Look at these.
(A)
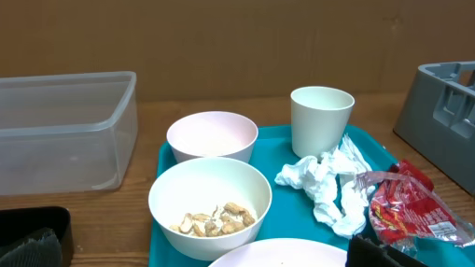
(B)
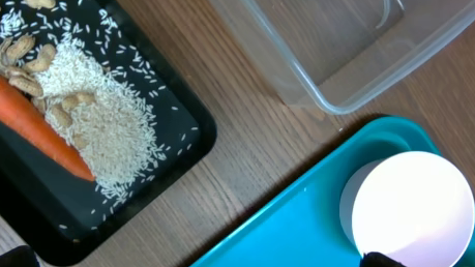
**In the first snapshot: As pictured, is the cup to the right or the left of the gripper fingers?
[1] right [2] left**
1

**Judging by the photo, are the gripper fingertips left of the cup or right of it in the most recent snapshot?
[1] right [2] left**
2

